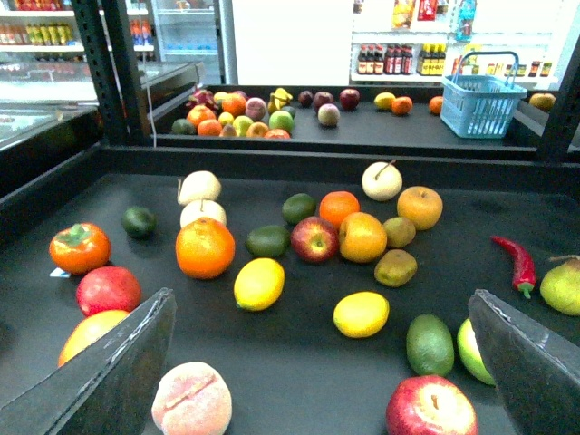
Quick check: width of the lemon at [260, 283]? approximately 8.1 centimetres
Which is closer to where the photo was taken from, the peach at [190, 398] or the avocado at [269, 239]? the peach
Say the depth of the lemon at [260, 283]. approximately 56.9 centimetres
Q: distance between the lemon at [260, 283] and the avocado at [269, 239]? approximately 13.1 centimetres
